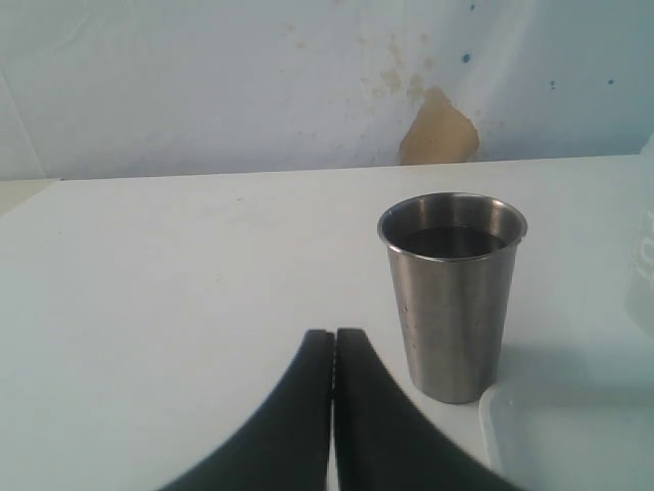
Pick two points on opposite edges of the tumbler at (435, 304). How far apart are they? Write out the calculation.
Physical span ≈ 13.9 cm
Endpoints: (418, 387), (459, 193)
Span in pixels = √((459 - 418)² + (387 - 193)²) = 198 px
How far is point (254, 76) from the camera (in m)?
0.746
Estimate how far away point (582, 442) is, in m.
0.309
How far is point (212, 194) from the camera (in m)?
0.726
